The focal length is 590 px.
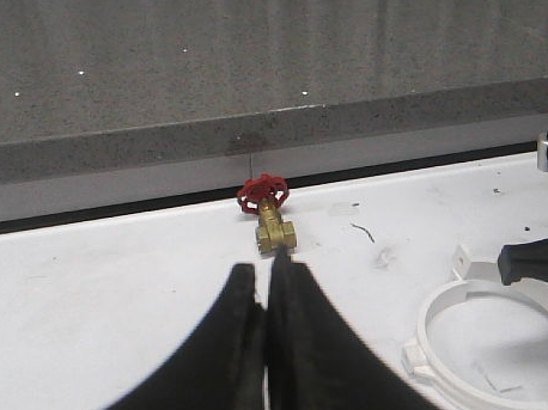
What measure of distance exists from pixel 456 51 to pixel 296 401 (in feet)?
2.184

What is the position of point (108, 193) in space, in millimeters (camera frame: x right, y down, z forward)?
(-166, -12, 589)

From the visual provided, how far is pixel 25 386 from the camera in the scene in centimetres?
43.0

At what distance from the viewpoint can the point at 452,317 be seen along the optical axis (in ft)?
1.536

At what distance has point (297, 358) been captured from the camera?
0.267 feet

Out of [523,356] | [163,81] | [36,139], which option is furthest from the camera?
[163,81]

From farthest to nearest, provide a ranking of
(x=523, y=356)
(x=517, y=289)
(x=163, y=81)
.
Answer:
(x=163, y=81) → (x=517, y=289) → (x=523, y=356)

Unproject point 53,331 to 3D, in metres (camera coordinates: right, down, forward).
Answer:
(-0.174, 0.100, 0.472)

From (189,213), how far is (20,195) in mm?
162

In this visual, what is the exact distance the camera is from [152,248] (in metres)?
0.553

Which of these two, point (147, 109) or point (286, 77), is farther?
point (286, 77)

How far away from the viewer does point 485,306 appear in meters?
0.476

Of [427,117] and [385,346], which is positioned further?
[427,117]

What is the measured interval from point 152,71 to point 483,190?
0.384 metres

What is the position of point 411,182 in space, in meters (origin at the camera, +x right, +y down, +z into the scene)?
(0.146, -0.024, 0.627)

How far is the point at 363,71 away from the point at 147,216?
0.917ft

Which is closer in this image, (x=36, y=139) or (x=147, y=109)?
(x=36, y=139)

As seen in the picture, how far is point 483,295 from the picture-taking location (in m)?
0.486

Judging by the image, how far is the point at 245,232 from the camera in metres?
0.566

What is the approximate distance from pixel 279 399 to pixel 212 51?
653mm

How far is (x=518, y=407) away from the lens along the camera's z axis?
0.382 meters

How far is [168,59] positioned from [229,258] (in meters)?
0.284

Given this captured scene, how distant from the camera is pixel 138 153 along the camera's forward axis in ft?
1.844
